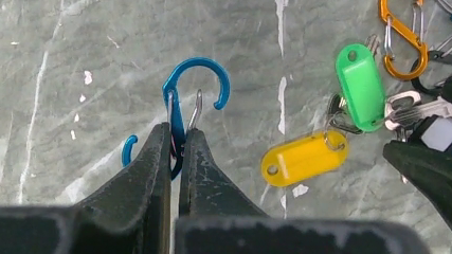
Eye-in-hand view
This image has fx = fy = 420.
1. Reading the scene right to left like a line of text, which comes first, the orange clip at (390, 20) or the yellow tag at (293, 161)?
The orange clip
2. If the image were rotated 180 degrees, which side would the orange clip be on, right or left?
Left
3. If this photo were printed on thin paper and viewed from the front, which side would the green tag at (360, 79) be on, left or right?
Right
4. In a y-up frame laid over the photo, is the y component of the offset vector from the orange clip toward the yellow tag at (293, 161) positive or negative?
Negative
